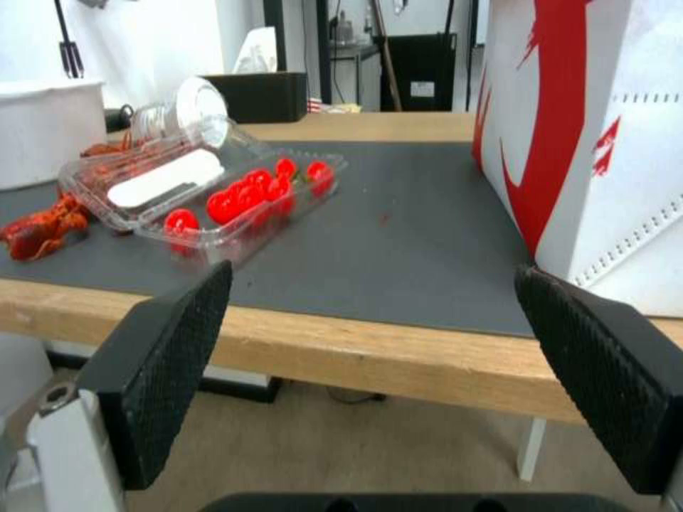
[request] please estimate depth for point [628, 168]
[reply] 17.0 centimeters.
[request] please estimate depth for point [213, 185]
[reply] 38.0 centimeters.
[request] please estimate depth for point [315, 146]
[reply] 57.2 centimeters.
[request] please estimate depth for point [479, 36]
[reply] 229.8 centimeters.
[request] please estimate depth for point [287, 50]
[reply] 99.5 centimeters.
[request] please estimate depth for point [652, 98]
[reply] 15.9 centimeters.
